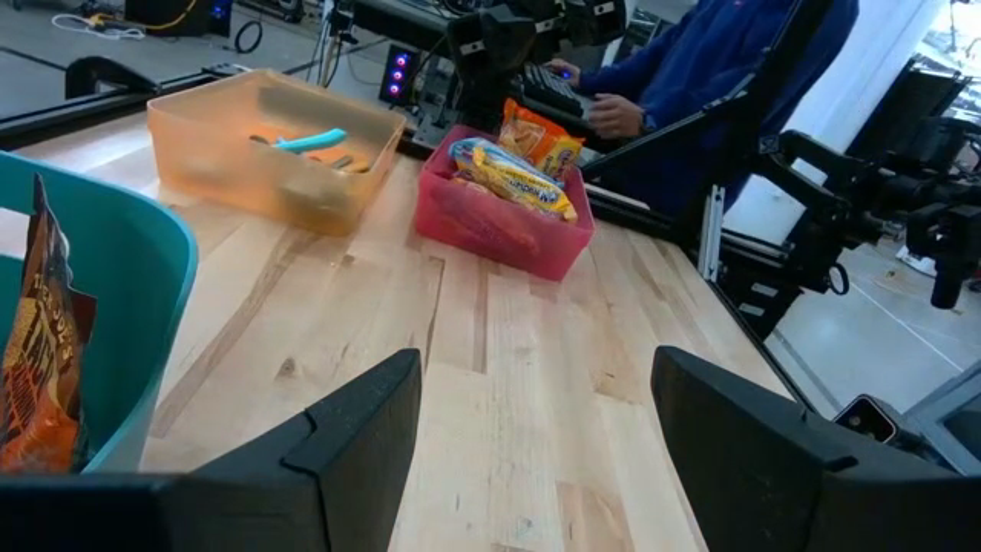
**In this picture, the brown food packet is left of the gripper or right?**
Left

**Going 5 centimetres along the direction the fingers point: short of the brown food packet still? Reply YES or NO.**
NO

